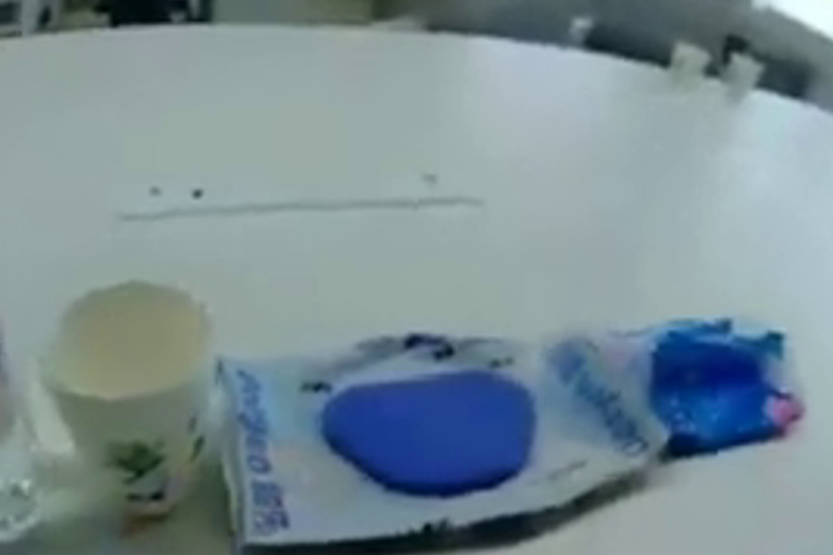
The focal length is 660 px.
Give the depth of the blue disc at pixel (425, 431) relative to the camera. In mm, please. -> Its depth is about 315 mm.
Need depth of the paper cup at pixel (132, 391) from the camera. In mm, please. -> About 221 mm from the camera.
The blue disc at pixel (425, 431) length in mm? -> 103 mm or so.
